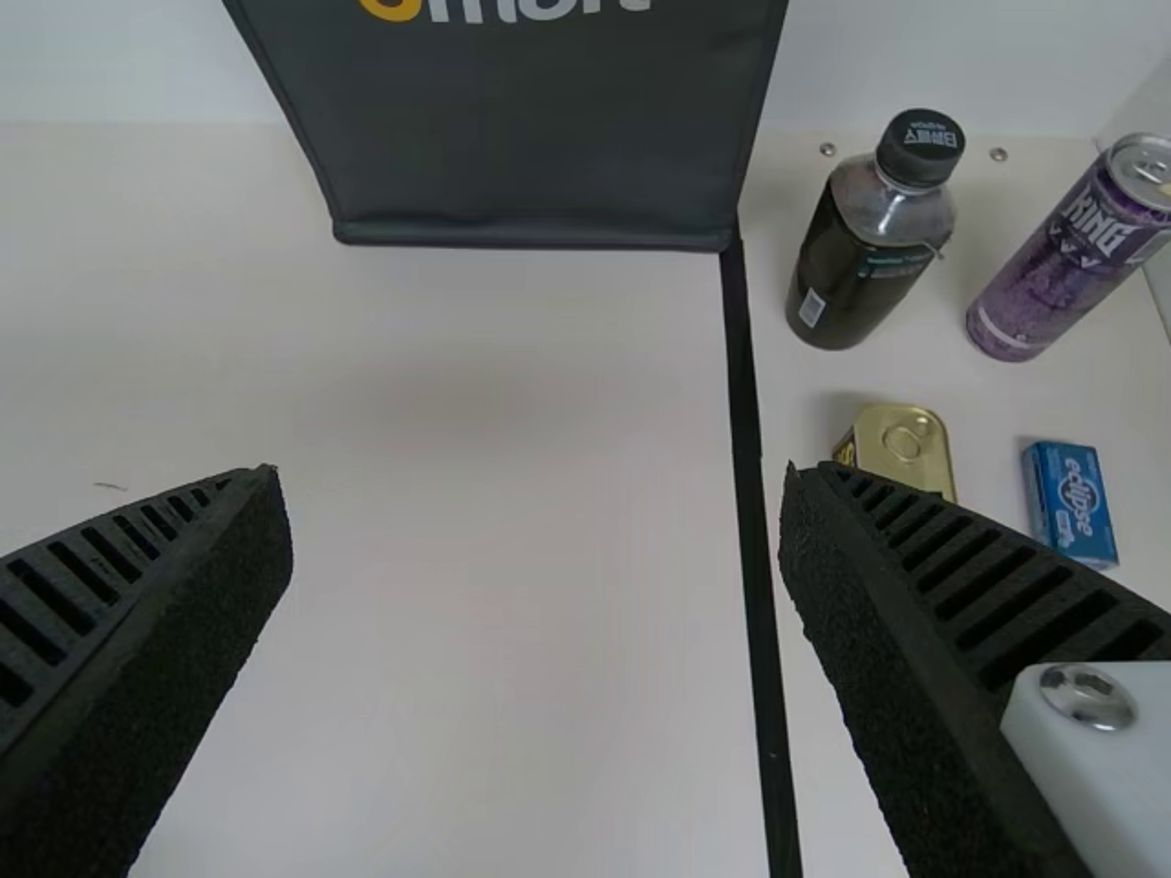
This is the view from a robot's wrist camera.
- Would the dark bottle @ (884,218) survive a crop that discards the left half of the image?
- Yes
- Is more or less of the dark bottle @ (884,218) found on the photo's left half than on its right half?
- Less
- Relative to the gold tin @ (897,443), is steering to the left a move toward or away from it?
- Away from
